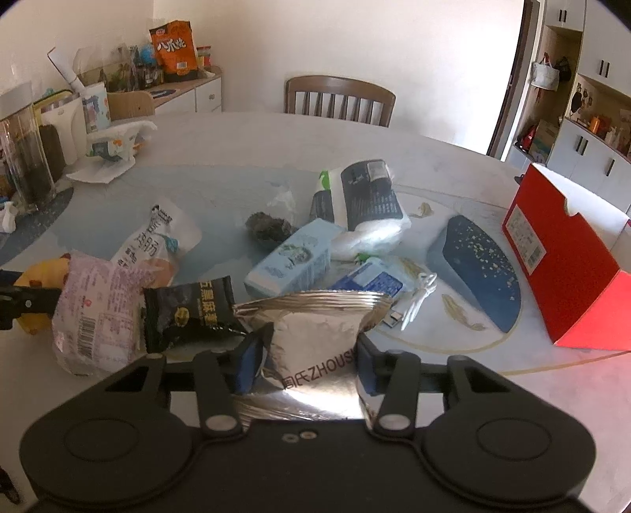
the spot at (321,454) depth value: 4.8 cm
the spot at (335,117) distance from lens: 116.4 cm
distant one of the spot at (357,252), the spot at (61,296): The spot at (357,252)
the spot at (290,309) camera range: 14.2 cm
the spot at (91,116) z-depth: 50.0 cm
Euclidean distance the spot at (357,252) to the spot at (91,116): 72.0 cm
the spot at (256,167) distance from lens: 39.3 cm
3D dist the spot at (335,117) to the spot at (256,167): 95.3 cm
